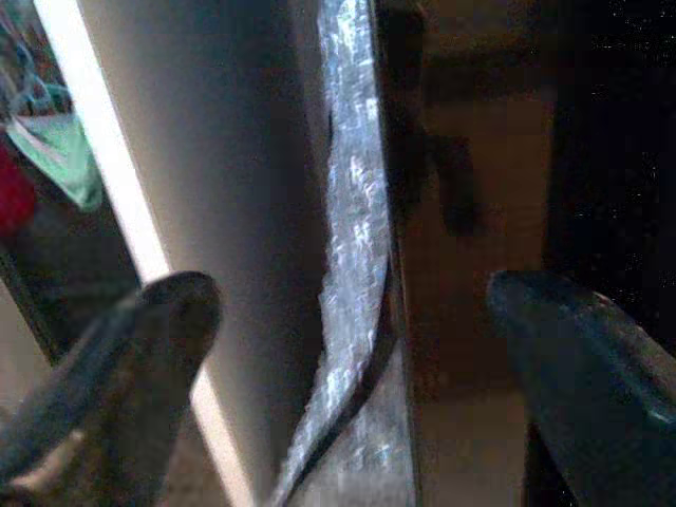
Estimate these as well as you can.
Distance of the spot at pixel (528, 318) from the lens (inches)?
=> 3.3 in
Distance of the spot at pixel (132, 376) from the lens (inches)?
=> 2.5 in
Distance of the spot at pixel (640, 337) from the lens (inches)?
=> 2.5 in
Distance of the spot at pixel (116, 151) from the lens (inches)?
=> 7.6 in
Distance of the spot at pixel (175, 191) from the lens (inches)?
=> 8.3 in
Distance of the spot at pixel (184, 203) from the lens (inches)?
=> 8.5 in
